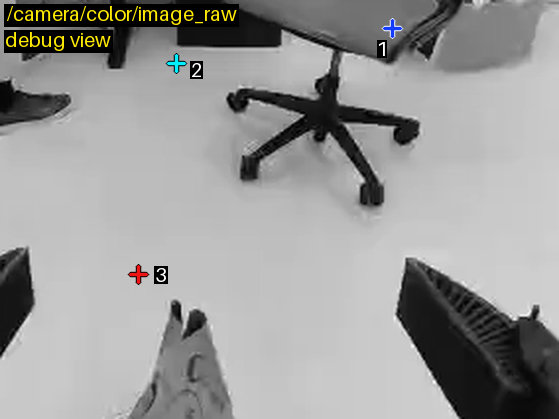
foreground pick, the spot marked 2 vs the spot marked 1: spot marked 1
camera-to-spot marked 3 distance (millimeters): 1190
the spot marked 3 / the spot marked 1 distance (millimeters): 854
